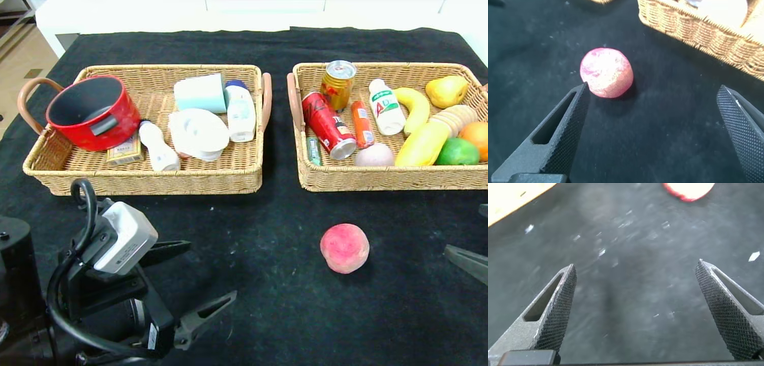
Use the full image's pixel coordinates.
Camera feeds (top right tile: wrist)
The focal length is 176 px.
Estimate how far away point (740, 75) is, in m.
0.254
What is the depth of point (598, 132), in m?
0.259
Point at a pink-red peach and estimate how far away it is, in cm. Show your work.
Location: (606, 72)
Endpoints: (587, 53), (625, 91)
Apparent span = sqrt((625 - 587)^2 + (91 - 53)^2) = 54 px
Physical span: about 7.2 cm
Distance = focal length * physical span / apparent span = 176 * 7.2 / 54 = 23.5 cm
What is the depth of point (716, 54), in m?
0.263
